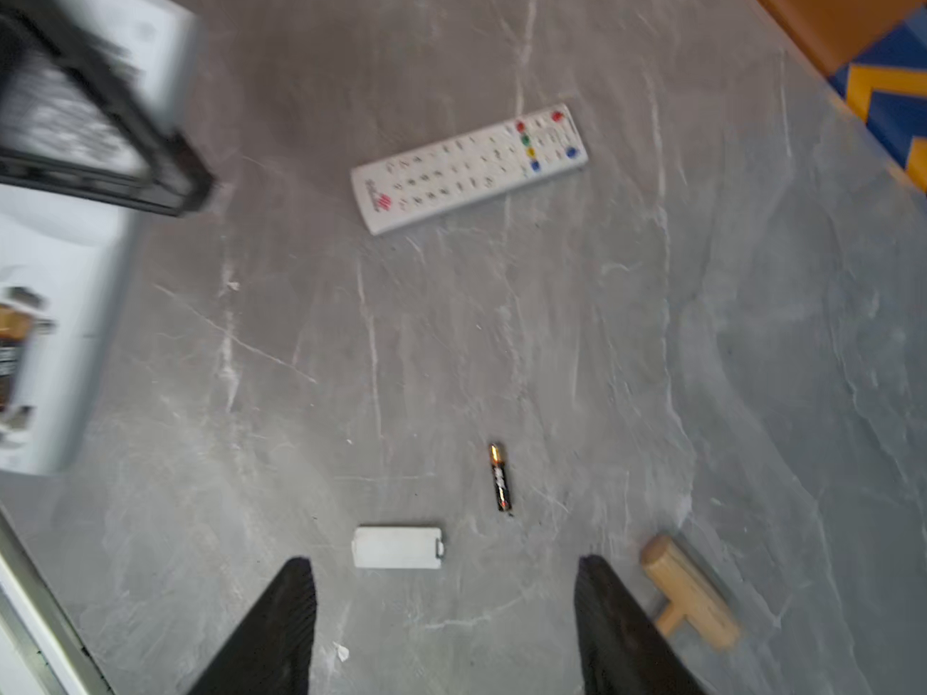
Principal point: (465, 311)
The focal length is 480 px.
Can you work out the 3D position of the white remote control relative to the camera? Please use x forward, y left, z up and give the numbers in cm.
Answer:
(35.6, 2.9, 8.5)
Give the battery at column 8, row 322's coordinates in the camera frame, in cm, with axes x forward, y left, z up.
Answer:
(17.2, 16.1, -0.5)
